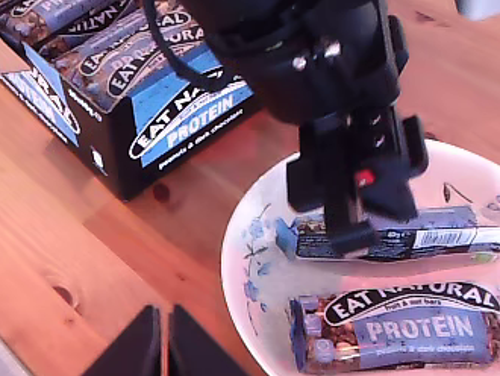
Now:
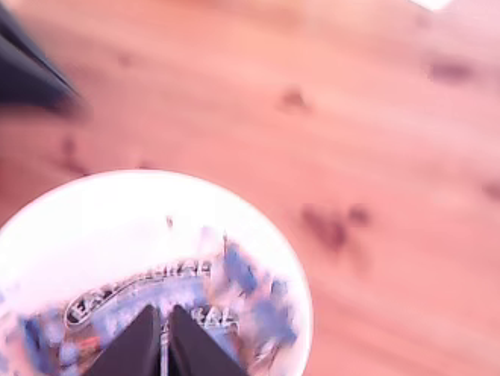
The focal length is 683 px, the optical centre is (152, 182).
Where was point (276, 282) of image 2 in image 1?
out of view
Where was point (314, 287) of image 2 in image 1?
out of view
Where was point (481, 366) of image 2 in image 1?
out of view
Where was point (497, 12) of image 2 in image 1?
out of view
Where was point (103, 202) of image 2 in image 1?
hidden
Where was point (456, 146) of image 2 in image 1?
out of view
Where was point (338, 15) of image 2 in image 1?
out of view
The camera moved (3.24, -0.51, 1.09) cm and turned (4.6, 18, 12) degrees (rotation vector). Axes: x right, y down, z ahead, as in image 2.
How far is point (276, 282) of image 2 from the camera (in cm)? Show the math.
Same point in image 1: out of view, so can't triangulate
Depth by eye ≈ 40.8 cm
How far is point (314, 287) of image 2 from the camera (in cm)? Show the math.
Same point in image 1: out of view, so can't triangulate
Depth by eye ≈ 43.8 cm
